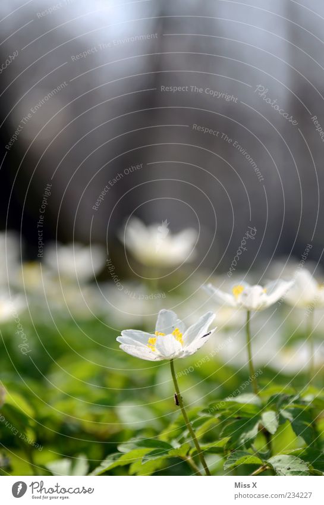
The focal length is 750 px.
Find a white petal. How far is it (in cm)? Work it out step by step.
Pixel: (141, 352)
Edge pixels: (119, 345), (163, 358)
Size in the image = √((163 - 119)² + (358 - 345)²) = 46 px
Real size ≈ 1.6 cm
Depth = focal length × real size / size in the image = 750 × 1.6 / 46 = 26.1 cm
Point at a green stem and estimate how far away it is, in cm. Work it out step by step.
Pixel: (186, 420)
Edge pixels: (170, 360), (207, 474)
Size in the image = √((207 - 170)² + (474 - 360)²) = 120 px
Real size ≈ 4.3 cm
Depth = focal length × real size / size in the image = 750 × 4.3 / 120 = 26.9 cm
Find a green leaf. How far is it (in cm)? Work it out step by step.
Pixel: (119, 460)
Edge pixels: (91, 473), (148, 449)
Size in the image = √((148 - 91)² + (473 - 449)²) = 62 px
Real size ≈ 2.3 cm
Depth = focal length × real size / size in the image = 750 × 2.3 / 62 = 27.8 cm
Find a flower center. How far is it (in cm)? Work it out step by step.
Pixel: (161, 334)
Edge pixels: (147, 342), (182, 333)
Size in the image = √((182 - 147)² + (342 - 333)²) = 36 px
Real size ≈ 1.3 cm
Depth = focal length × real size / size in the image = 750 × 1.3 / 36 = 27.1 cm
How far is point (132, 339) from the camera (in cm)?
28.0
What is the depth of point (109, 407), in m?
0.379
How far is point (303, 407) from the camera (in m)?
0.286
